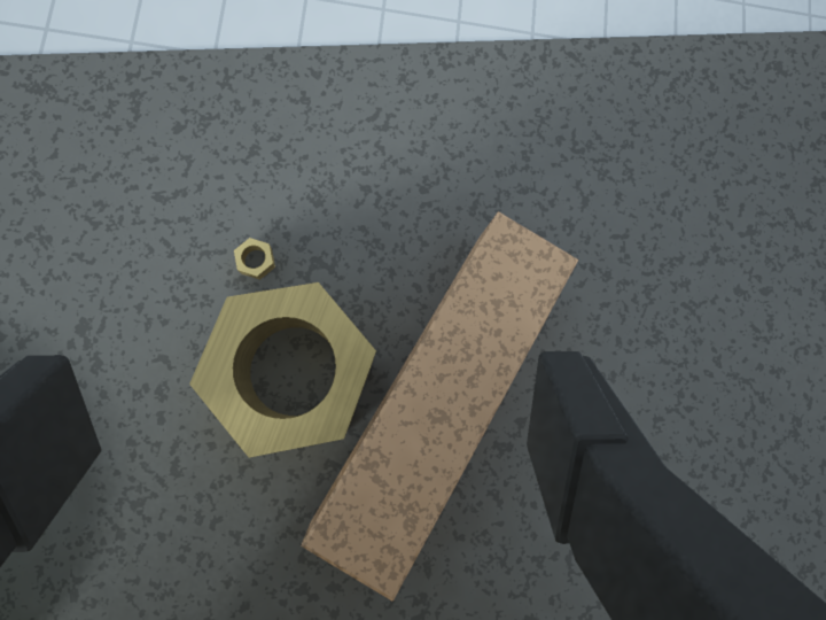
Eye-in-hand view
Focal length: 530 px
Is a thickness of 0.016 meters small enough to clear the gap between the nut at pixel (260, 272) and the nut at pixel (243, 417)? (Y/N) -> N
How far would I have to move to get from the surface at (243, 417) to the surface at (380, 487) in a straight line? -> about 0.036 meters
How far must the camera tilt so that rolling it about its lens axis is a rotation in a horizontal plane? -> about 11 degrees
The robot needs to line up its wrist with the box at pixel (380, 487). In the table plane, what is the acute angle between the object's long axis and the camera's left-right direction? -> about 59 degrees
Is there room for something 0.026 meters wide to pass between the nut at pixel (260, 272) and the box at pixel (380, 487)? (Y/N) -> Y
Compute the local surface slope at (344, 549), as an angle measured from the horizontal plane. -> about 0 degrees
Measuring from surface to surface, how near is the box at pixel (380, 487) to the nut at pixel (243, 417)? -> about 0.004 meters
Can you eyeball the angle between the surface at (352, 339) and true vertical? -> about 90 degrees
